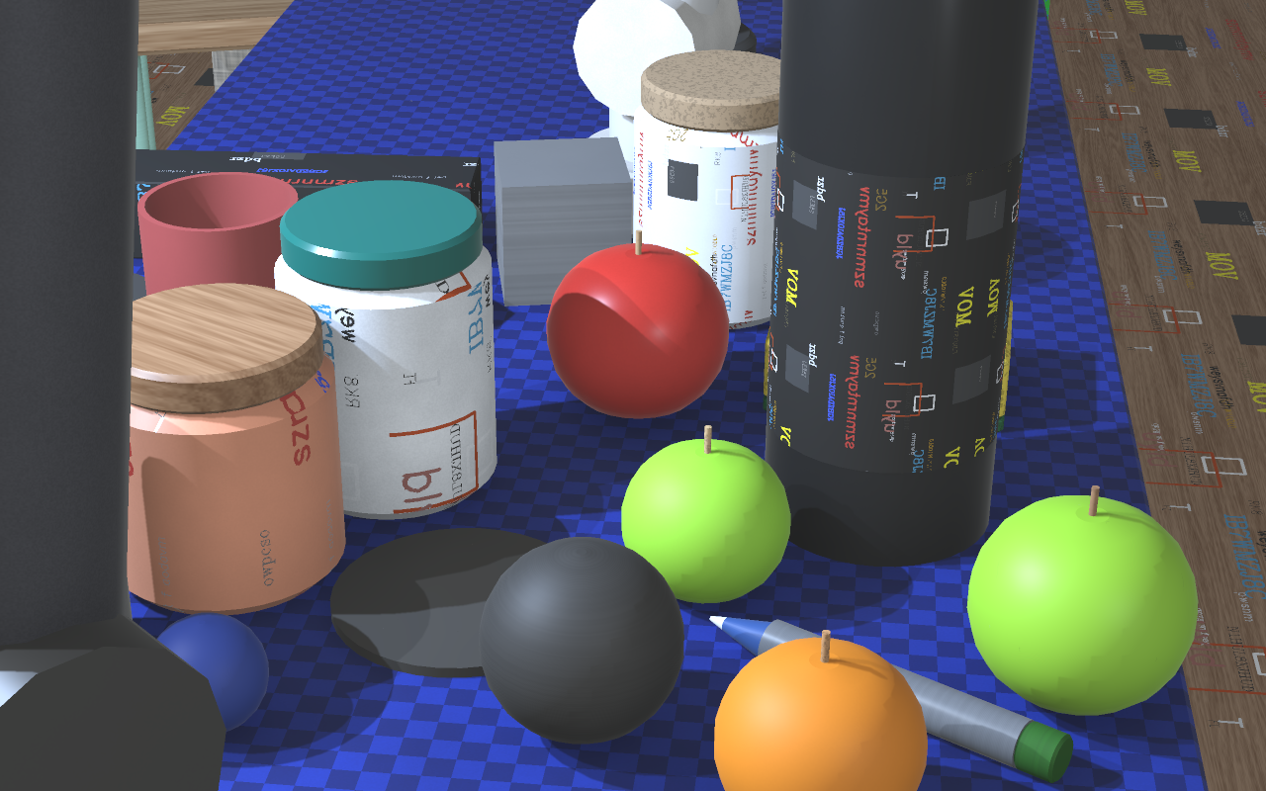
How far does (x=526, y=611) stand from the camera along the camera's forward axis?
0.666 m

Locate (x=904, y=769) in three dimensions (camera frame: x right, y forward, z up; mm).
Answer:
(80, 628, -110)

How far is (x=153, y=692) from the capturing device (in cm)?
48.2

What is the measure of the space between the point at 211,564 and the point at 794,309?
0.226 metres

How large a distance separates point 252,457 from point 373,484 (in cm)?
8.5

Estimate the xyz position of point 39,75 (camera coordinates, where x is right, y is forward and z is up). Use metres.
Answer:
(-0.117, 0.423, 0.063)

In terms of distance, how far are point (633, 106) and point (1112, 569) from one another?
1.452 ft

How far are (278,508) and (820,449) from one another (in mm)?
197

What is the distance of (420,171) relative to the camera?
104.2cm

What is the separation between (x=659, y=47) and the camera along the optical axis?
3.367ft

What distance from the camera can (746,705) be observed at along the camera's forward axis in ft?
2.078

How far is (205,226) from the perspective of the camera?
0.947 m

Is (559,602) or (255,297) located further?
(255,297)

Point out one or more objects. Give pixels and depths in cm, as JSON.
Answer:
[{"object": "jar", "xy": [711, 169], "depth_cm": 93.7}]

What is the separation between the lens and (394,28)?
1.376 meters

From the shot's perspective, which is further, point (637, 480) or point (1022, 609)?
point (637, 480)

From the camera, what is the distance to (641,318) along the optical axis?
2.813 ft
